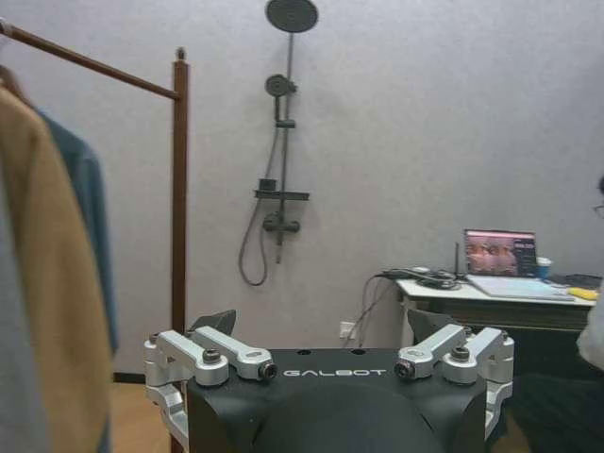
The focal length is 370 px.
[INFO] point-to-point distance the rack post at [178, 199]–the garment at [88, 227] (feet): 1.7
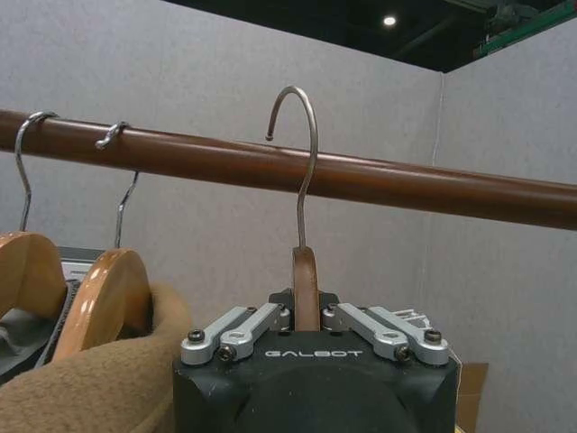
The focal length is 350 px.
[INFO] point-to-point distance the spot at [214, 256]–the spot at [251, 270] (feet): 0.3
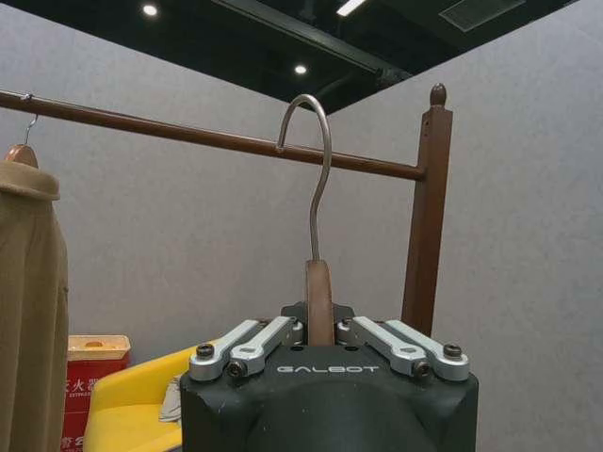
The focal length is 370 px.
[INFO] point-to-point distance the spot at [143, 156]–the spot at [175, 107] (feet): 1.1
